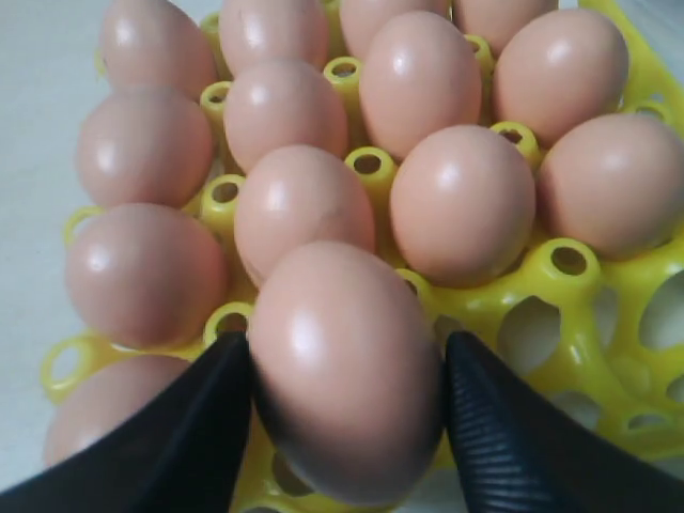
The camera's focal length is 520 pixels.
Measured from the camera, the closer of the surface at (564, 66) and the surface at (508, 230) is the surface at (508, 230).
Comparing how far the surface at (638, 140) and the surface at (394, 378) are from the camera, the nearer is the surface at (394, 378).
The camera's distance to the surface at (141, 471) comes out to 0.067 meters.
Along the camera's viewing axis, the surface at (193, 356) is 0.155 meters out.
The surface at (577, 290) appears at a camera distance of 0.142 meters.
The direct distance between the surface at (508, 230) and the surface at (638, 140) works out to 0.043 meters.
